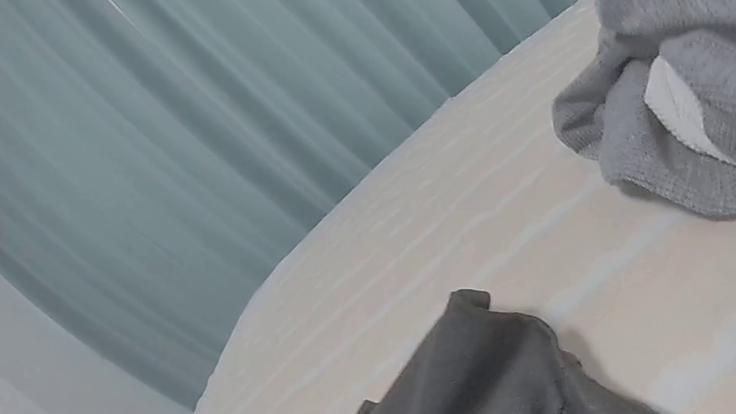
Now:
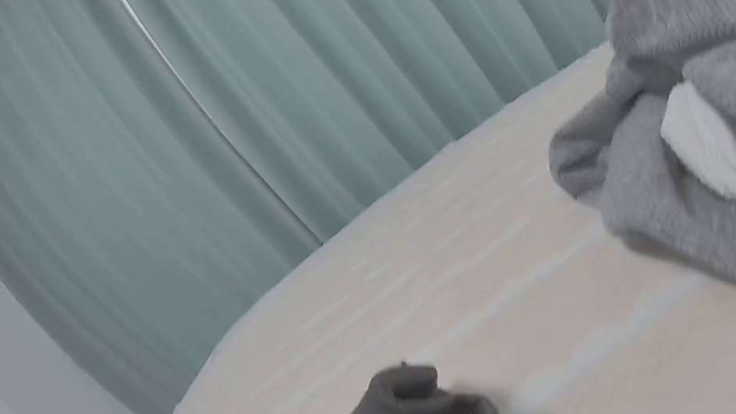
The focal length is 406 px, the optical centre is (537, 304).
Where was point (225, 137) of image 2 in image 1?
[225, 115]
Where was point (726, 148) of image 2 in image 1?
[695, 112]
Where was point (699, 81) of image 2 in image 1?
[672, 61]
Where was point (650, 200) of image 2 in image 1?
[636, 158]
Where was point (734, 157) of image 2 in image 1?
[700, 120]
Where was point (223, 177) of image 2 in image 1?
[226, 153]
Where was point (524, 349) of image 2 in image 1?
[546, 277]
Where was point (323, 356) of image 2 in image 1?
[364, 306]
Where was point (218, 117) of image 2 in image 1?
[215, 96]
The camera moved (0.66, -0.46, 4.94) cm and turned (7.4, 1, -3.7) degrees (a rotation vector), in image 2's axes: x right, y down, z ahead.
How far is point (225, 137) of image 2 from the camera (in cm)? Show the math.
In image 1: (225, 115)
Lens distortion: too large to triangulate
Depth ≈ 107.4 cm
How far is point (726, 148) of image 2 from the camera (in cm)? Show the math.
In image 1: (695, 112)
Lens distortion: too large to triangulate
Depth ≈ 12.5 cm
